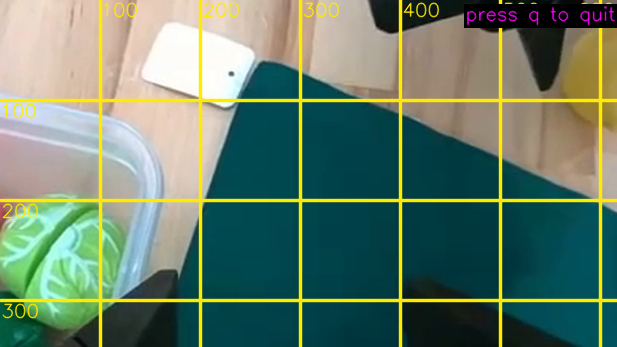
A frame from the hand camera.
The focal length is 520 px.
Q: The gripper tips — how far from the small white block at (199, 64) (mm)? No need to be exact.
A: about 177 mm
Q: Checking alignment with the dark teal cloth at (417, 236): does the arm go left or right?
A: right
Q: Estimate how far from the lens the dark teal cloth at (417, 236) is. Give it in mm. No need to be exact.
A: about 231 mm
